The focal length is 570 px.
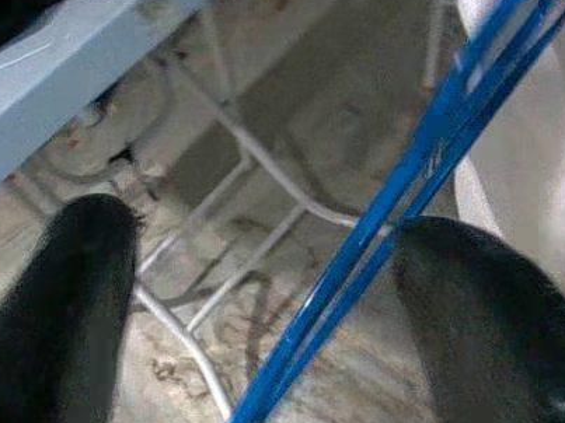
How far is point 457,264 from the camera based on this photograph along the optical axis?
0.281 feet

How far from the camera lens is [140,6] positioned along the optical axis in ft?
1.573

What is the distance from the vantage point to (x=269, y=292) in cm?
121.4

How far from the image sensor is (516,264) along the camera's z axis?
80 mm

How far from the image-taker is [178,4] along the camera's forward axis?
500mm

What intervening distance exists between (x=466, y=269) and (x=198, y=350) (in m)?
0.996

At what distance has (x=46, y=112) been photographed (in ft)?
1.487

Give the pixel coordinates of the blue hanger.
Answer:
(407,178)

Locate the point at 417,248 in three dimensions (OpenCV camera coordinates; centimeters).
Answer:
(2.2, 0.6, 9.8)

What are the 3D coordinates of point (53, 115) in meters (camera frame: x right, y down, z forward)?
(-0.191, -0.080, 0.457)

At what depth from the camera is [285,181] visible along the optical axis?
111.4cm

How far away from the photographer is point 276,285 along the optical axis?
1.216m
